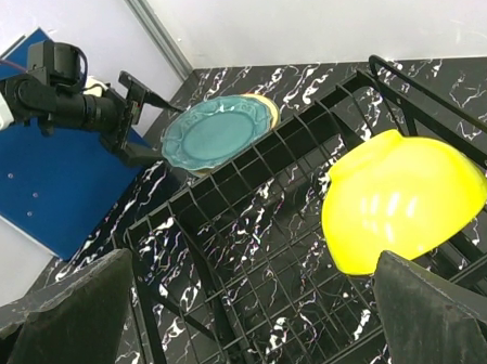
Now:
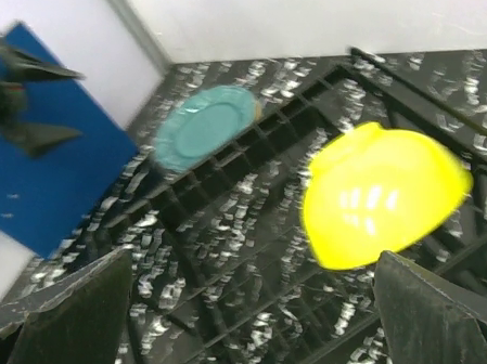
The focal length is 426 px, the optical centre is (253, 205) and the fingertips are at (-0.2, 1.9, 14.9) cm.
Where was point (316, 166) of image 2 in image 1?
[336, 172]
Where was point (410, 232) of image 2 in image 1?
[428, 239]
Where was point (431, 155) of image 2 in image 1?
[450, 162]
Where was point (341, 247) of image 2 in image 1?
[358, 253]
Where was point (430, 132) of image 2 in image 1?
[449, 140]
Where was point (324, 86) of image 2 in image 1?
[343, 92]
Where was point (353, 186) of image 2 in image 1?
[372, 193]
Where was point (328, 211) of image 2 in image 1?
[346, 217]
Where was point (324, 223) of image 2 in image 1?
[343, 229]
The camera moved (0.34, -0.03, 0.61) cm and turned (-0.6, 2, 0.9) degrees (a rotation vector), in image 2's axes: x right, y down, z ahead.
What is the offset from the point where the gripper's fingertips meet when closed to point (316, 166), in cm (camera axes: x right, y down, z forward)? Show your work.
Match in image 1: (336, 172)
Lens distortion: small
Without the rotation = (336, 172) rotated by (0.6, -2, -0.9) degrees = (320, 167)
Disparity in x = 320 - 316 = 4 px, too small to triangulate
Depth ≈ 27.6 cm
Right of the camera = (x - centre x) * depth / focal length = (316 - 253) * 27.6 / 426 = 4.1 cm
Down from the camera = (y - centre y) * depth / focal length = (166 - 205) * 27.6 / 426 = -2.5 cm
From the fingertips = (right, down, depth) - fingertips = (4.1, -2.5, 27.6) - (-0.2, 1.9, 14.9) = (4.3, -4.4, 12.7) cm
Would closing now pinch that exact spot? no
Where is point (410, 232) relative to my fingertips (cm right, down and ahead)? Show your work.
Match in image 1: (428, 239)
Lens distortion: small
Without the rotation = (428, 239) rotated by (0.6, -2, -0.9) degrees = (411, 231)
Disparity in x = 411 - 410 = 1 px, too small to triangulate
Depth ≈ 23.0 cm
Right of the camera = (x - centre x) * depth / focal length = (410 - 253) * 23.0 / 426 = 8.5 cm
Down from the camera = (y - centre y) * depth / focal length = (232 - 205) * 23.0 / 426 = 1.5 cm
From the fingertips = (right, down, depth) - fingertips = (8.5, 1.5, 23.0) - (-0.2, 1.9, 14.9) = (8.7, -0.4, 8.1) cm
Would closing now pinch that exact spot? no
